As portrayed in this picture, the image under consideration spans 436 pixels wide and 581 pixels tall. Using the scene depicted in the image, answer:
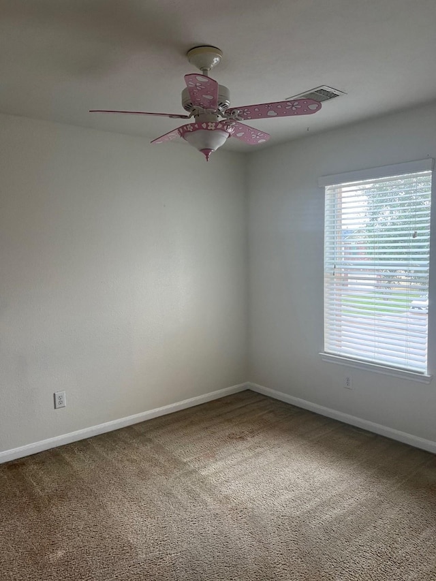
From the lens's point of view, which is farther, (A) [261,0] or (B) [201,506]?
(B) [201,506]

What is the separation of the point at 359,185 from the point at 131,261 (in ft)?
6.62

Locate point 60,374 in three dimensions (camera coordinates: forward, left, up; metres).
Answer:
(3.42, 1.24, -0.66)

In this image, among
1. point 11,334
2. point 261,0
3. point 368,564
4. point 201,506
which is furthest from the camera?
point 11,334

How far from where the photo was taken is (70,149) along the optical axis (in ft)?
11.1

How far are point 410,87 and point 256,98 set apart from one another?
3.17ft

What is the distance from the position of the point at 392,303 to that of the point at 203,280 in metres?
1.75

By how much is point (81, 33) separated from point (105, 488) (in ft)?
8.44

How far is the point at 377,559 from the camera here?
2.12 m

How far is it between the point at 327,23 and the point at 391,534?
2.55 metres

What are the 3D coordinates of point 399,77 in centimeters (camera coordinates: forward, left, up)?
(256, -107, 125)

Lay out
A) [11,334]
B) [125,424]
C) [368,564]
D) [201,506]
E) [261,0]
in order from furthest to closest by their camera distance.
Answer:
[125,424], [11,334], [201,506], [368,564], [261,0]

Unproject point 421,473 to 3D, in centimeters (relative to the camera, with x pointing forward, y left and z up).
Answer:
(289, -136, -122)

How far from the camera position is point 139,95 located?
2.75 metres

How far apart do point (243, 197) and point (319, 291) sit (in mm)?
1331

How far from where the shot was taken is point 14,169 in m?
3.13

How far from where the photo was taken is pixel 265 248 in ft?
14.4

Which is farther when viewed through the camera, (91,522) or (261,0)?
(91,522)

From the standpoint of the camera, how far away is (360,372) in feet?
11.9

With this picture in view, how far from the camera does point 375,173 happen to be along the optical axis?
3.39 m

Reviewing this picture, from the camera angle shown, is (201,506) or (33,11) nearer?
(33,11)

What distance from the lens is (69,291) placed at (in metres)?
3.42

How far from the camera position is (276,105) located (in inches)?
78.2
